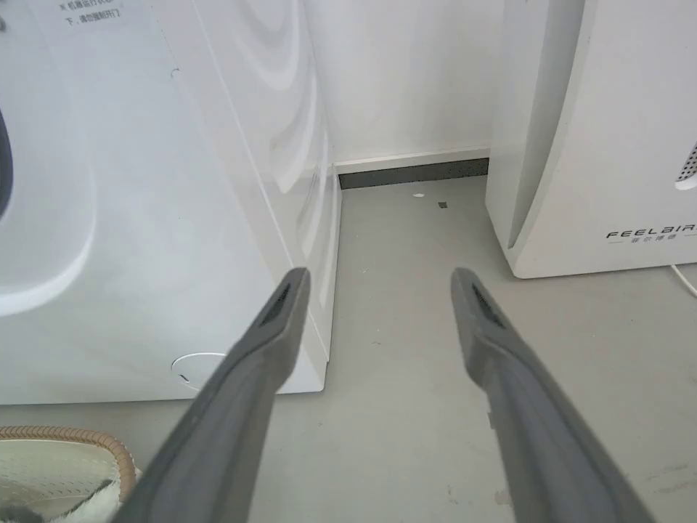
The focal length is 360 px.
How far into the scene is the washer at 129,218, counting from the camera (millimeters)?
274mm.
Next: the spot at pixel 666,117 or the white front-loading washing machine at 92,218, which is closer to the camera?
The white front-loading washing machine at 92,218.
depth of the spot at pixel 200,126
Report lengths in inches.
8.8in.
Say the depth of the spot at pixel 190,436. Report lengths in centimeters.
6.3cm.
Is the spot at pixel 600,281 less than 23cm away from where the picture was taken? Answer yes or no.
No.
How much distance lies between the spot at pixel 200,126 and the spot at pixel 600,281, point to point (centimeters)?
60.6cm.
